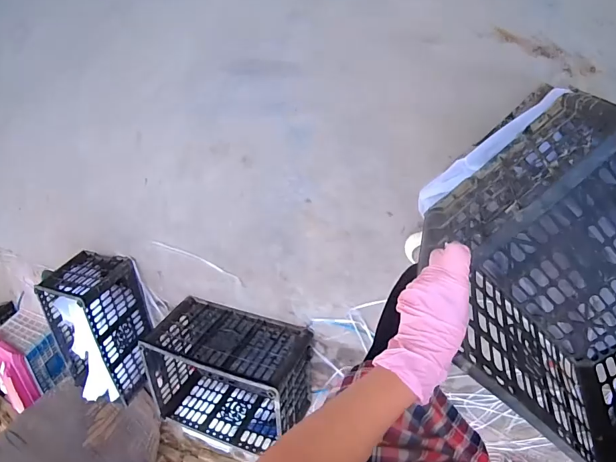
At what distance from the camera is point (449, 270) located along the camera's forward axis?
0.374 meters

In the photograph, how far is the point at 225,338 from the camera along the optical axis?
1224 millimetres

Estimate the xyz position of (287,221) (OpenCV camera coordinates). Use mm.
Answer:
(-55, -27, 1122)

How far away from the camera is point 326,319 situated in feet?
4.102

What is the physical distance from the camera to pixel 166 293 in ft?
4.702

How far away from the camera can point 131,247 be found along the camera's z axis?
4.719ft

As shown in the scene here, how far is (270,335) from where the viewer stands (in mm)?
1246

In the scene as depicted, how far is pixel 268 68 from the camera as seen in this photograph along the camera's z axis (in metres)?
0.919

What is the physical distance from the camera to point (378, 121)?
90.3 centimetres

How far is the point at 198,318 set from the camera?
1327 mm

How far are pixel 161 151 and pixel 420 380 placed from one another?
1043 mm

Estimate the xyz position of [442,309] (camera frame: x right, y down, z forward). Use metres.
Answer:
(0.124, 0.073, 0.362)

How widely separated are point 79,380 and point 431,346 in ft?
5.669

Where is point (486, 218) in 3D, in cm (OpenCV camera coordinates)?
(28.0, -2.5, 60.8)
